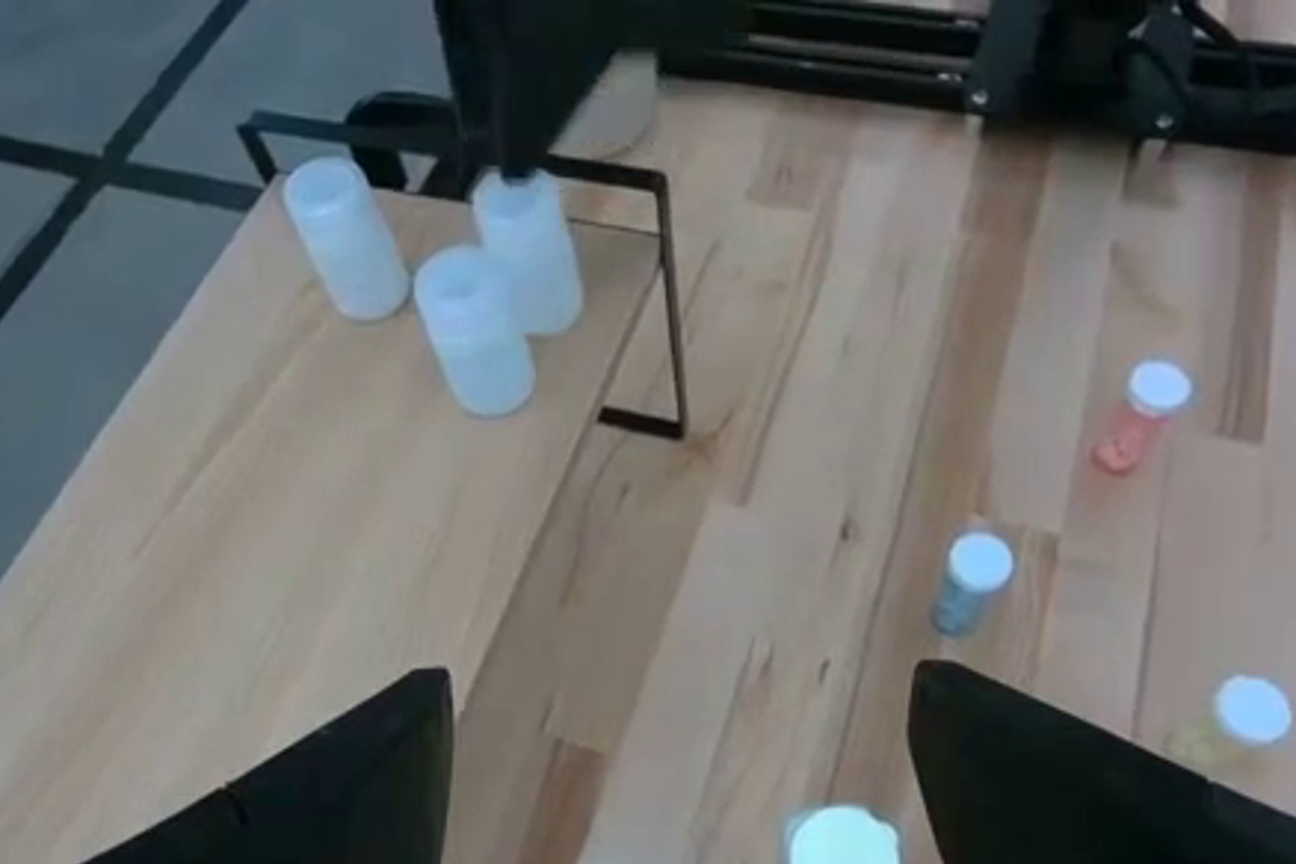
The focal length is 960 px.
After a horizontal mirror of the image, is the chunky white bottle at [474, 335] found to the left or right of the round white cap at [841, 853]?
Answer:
Right.
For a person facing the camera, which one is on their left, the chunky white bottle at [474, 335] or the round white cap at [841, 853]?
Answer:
The round white cap.
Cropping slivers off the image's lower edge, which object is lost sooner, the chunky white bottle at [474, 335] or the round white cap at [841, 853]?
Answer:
The round white cap.
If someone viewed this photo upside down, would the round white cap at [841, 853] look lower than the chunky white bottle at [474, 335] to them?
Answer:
No.
